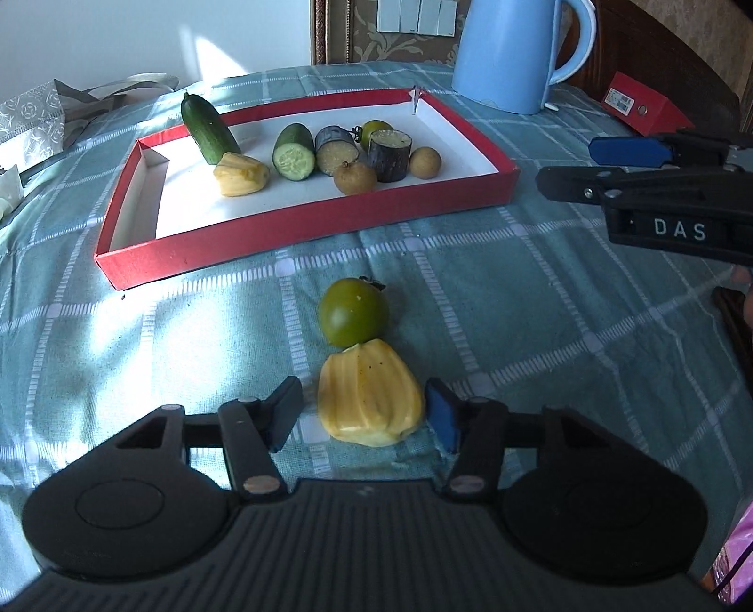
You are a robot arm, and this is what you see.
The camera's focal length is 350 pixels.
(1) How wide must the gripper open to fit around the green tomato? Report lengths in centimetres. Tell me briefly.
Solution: Looks like 3.5 cm.
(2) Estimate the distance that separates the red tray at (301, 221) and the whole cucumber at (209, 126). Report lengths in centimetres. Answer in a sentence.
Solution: My estimate is 14.5 cm.
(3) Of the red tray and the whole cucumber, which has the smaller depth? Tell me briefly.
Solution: The red tray, by the look of it.
